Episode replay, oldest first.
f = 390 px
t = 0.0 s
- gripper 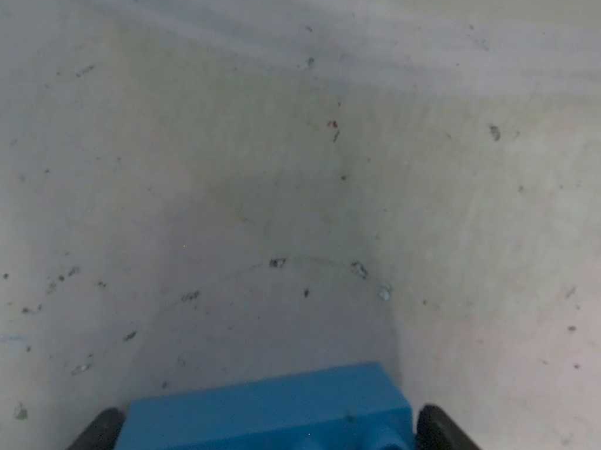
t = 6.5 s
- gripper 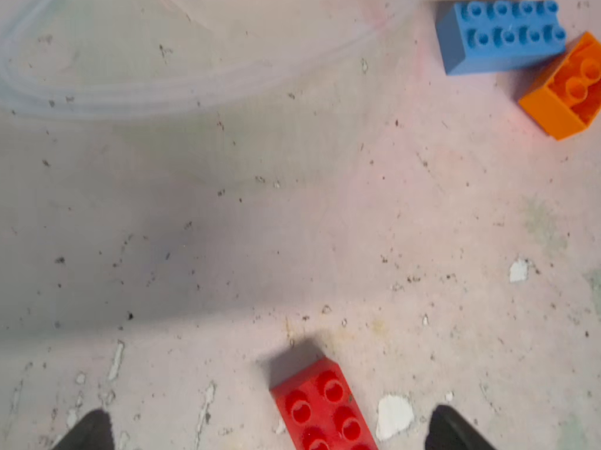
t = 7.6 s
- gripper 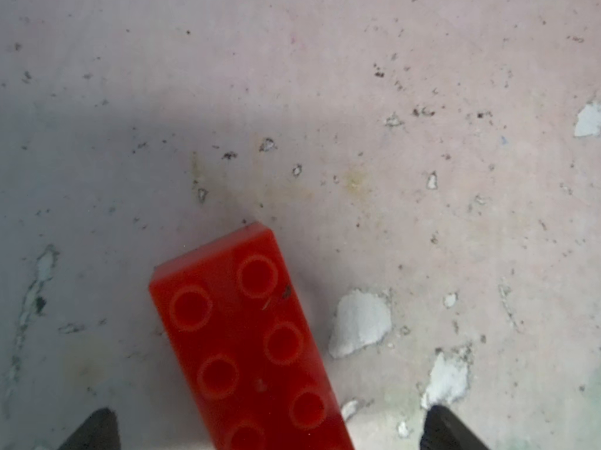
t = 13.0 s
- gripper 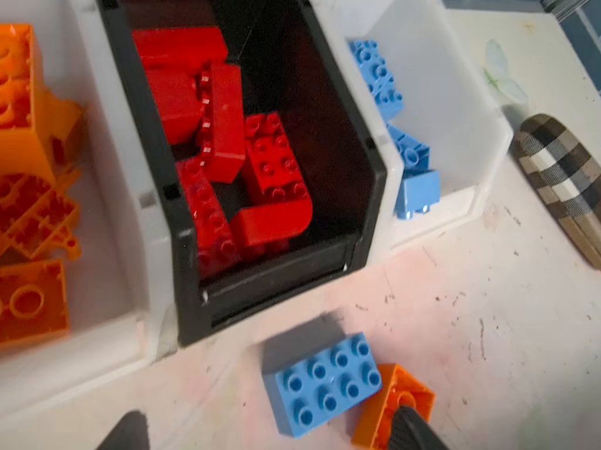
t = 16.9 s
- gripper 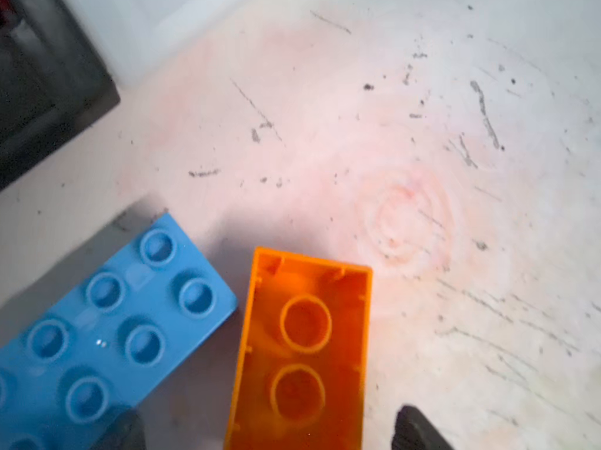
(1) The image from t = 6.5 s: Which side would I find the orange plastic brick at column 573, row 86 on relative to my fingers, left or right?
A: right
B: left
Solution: A
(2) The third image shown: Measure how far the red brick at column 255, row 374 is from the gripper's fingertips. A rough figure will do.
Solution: 0.01 meters
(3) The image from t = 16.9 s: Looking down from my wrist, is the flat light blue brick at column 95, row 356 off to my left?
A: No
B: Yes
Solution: B
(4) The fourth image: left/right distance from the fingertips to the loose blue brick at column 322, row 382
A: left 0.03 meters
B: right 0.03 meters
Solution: B
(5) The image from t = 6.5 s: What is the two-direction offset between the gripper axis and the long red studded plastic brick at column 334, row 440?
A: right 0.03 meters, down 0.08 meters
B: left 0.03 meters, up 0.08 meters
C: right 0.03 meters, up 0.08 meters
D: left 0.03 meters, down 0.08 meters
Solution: A
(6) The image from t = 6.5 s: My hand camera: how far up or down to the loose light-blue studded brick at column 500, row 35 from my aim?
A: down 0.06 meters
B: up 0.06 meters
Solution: B
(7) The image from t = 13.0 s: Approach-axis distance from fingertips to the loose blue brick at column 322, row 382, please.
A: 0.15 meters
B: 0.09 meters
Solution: B
